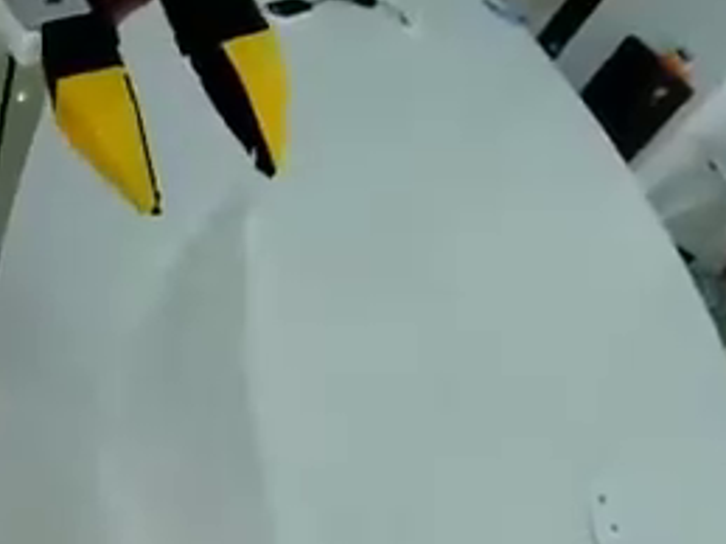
[request] distance camera pixel (206, 323)
Answer in a sentence.
[reply] Pixel (206, 323) lies at roughly 46.2 cm from the camera.
[request] Using depth, how far is pixel (601, 273) from pixel (699, 136)? Answer in a sentence.
[reply] A straight line from pixel (601, 273) to pixel (699, 136) would be 212.7 cm long.
[request] What is the distance between pixel (206, 323) and pixel (371, 307), measured point to point? Answer in a sentence.
[reply] Between pixel (206, 323) and pixel (371, 307), the distance is 17.1 cm.
[request] please estimate depth for pixel (699, 136)
Answer in a sentence.
[reply] Pixel (699, 136) is at a depth of 246.1 cm.
[request] Between pixel (385, 528) and pixel (494, 1), which is at greater depth? Answer in a sentence.
[reply] In this photo, of pixel (385, 528) and pixel (494, 1), the more distant one is pixel (494, 1).
[request] Depth to pixel (606, 402), please. Answer in a sentence.
[reply] From where the picture was taken, pixel (606, 402) is about 68.1 cm away.
[request] Which one's nearer, pixel (601, 273) or pixel (371, 307)? Answer in a sentence.
[reply] In the depth comparison of pixel (601, 273) and pixel (371, 307), the closer one is pixel (371, 307).
[request] How far is pixel (494, 1) away from pixel (606, 402)? Answer in a sentence.
[reply] The direct distance between pixel (494, 1) and pixel (606, 402) works out to 152.2 cm.
